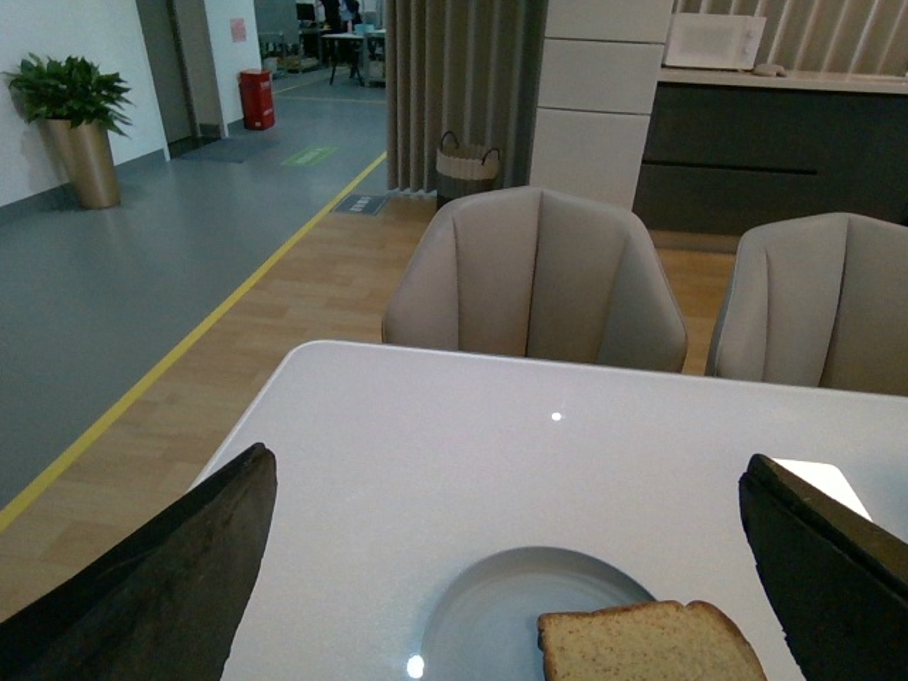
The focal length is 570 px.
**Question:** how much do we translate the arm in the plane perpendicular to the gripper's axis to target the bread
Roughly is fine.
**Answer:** 14 centimetres to the right, then 30 centimetres down

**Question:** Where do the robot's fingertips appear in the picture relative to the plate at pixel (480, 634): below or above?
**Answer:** Above

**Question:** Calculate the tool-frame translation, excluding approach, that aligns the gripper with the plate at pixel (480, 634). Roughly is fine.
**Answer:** 1 centimetre to the right, then 34 centimetres down

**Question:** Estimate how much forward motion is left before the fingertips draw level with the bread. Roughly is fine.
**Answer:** Around 16 centimetres

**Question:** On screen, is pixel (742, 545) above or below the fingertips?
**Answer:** Below

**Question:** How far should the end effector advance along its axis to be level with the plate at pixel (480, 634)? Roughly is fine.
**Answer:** Around 19 centimetres

